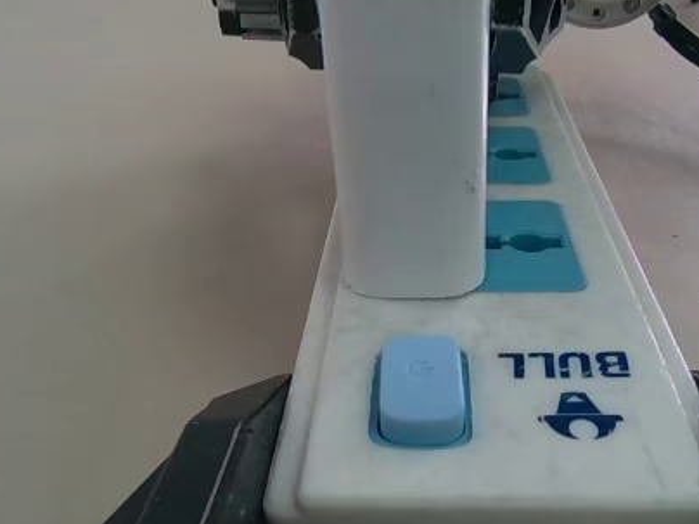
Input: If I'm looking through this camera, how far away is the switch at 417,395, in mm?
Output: About 86 mm
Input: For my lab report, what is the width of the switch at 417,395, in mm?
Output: About 12 mm
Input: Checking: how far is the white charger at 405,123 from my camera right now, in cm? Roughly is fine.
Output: About 9 cm
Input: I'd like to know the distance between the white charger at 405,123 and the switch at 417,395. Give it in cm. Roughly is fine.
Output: About 4 cm
